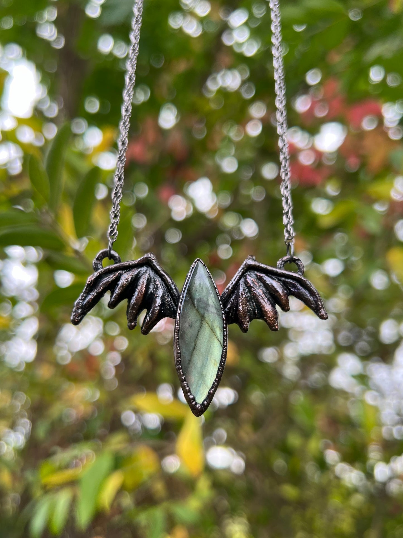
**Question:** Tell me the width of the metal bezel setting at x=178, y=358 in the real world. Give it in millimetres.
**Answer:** 12 millimetres

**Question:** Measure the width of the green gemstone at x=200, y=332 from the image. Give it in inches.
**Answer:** 0.4 inches

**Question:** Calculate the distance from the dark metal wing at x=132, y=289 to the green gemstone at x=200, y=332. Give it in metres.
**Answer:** 0.019 metres

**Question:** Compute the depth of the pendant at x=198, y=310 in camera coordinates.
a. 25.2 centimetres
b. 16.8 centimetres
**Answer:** b

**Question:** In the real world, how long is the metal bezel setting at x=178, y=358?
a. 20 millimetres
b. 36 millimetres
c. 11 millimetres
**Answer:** b

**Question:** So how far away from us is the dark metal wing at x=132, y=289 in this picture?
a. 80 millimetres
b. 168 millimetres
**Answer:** b

